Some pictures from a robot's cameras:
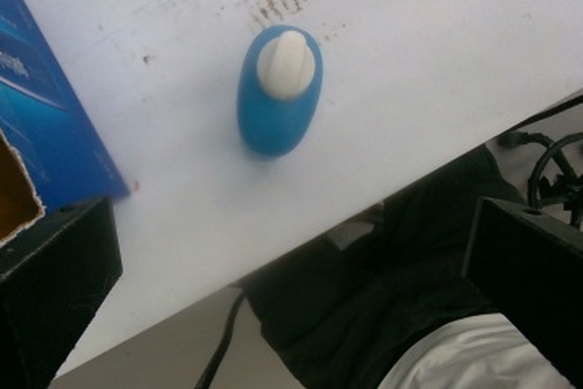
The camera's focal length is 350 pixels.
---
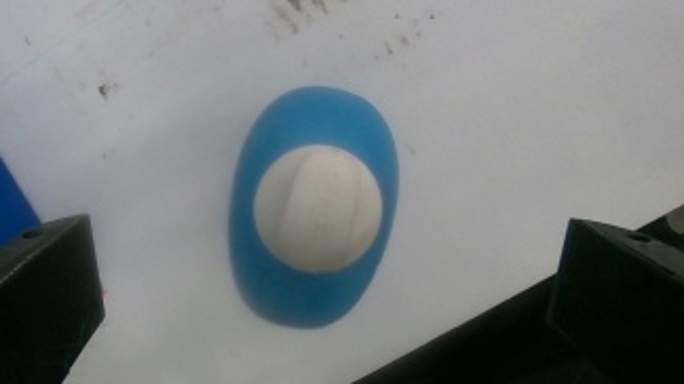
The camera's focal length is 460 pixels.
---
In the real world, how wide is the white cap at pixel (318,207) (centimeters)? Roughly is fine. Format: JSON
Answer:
{"result_cm": 3}
